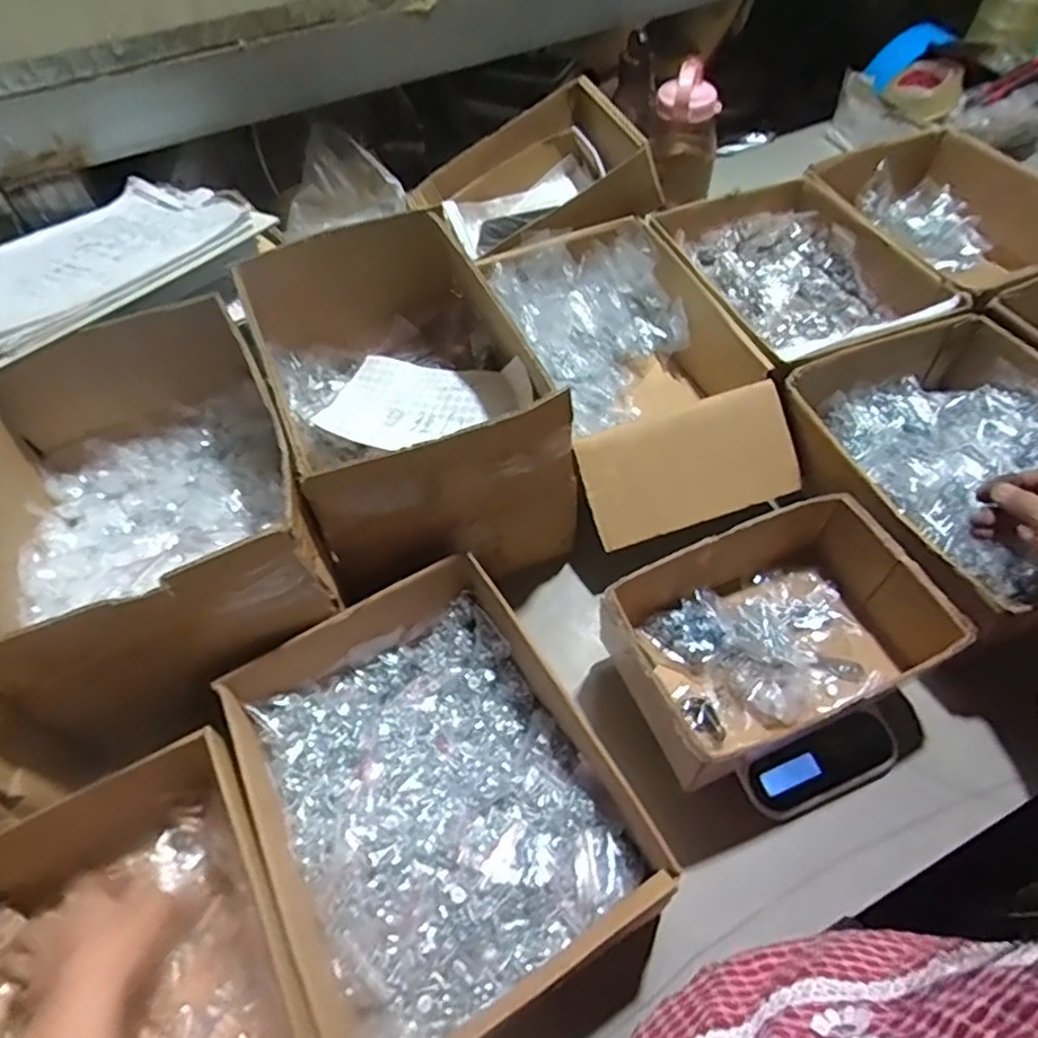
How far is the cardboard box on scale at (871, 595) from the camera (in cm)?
61.3
